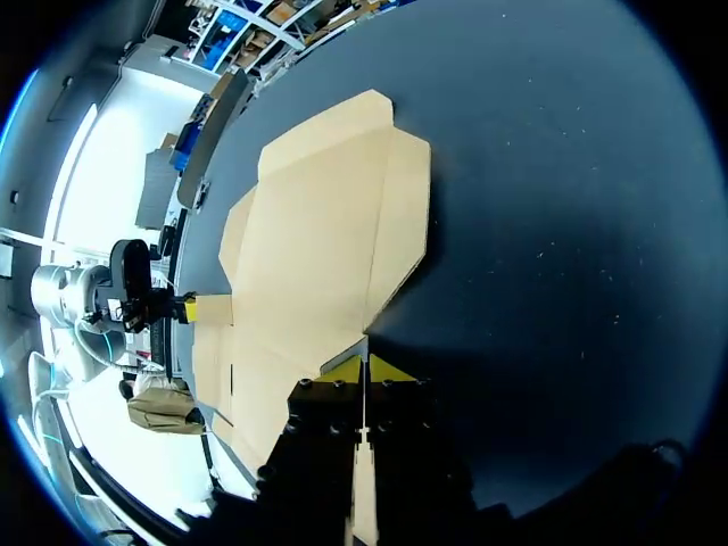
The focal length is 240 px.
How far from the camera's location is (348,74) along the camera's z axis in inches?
7.70

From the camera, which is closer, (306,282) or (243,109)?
(306,282)

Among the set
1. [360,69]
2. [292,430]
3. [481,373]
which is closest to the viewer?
[292,430]

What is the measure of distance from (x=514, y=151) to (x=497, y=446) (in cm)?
14.5

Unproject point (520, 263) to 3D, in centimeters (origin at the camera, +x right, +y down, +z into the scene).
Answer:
(6.7, -0.4, 8.9)

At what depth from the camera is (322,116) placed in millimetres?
186

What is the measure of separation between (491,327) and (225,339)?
289mm

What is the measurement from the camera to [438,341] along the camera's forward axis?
10.7cm

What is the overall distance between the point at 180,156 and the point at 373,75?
216.3 centimetres

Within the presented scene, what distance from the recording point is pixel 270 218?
22.0cm

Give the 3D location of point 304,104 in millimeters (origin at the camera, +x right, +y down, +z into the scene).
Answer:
(-79, -212, 238)

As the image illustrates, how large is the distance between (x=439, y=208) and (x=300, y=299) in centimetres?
11.4

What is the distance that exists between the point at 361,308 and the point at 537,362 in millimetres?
97

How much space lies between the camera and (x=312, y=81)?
246mm

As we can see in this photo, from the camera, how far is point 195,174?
129.5 cm

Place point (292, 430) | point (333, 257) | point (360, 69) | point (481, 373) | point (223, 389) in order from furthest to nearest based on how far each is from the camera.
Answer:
1. point (223, 389)
2. point (360, 69)
3. point (333, 257)
4. point (481, 373)
5. point (292, 430)

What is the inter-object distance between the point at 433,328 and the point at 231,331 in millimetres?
240

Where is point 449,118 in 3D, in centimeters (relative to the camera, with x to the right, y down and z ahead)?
(5.1, -9.5, 11.9)

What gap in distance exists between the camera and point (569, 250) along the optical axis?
7.5 cm

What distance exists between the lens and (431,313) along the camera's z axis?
112 mm

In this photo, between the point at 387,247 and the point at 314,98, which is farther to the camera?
the point at 314,98

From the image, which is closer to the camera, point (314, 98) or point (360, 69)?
point (360, 69)

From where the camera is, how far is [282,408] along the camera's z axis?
0.562 ft
